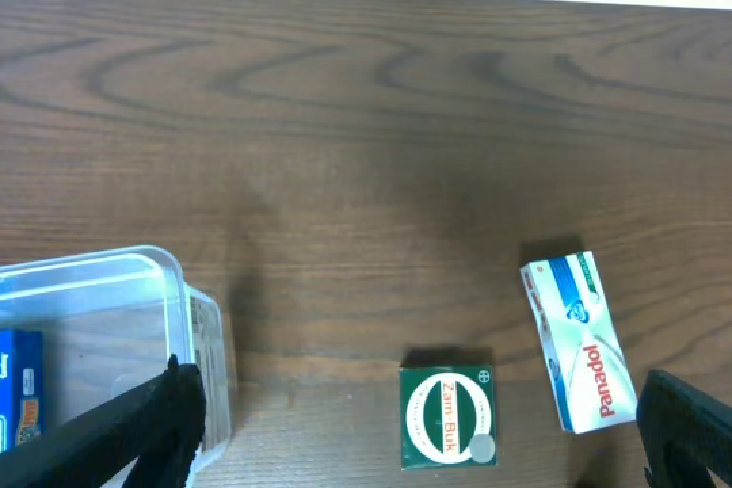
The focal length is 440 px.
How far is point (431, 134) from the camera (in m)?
0.371
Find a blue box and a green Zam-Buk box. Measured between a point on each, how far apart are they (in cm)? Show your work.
Blue box: pixel (15, 344), depth ~ 27.1 cm
Green Zam-Buk box: pixel (446, 392), depth ~ 29.0 cm
Offset in the image plane ~ 27.1 cm
Depth offset = 29.0 - 27.1 = 1.9 cm
Straight-line distance = sqrt(offset in the image plane**2 + depth offset**2) = sqrt(27.1**2 + 1.9**2) = 27.2 cm
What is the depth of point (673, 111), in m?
0.401
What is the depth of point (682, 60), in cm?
41.8
